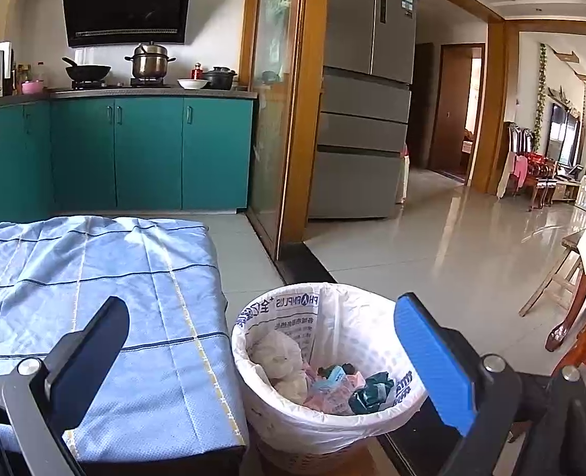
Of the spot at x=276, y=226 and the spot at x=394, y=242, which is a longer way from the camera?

That would be the spot at x=394, y=242.

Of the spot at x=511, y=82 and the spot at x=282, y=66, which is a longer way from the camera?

That would be the spot at x=511, y=82.

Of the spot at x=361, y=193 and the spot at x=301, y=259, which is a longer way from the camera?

That would be the spot at x=361, y=193.

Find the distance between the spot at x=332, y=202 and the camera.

I'd say 207 cm.

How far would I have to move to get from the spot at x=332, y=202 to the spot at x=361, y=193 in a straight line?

About 23 cm, straight-line.

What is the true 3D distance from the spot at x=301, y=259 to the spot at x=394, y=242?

I'd say 72 cm.

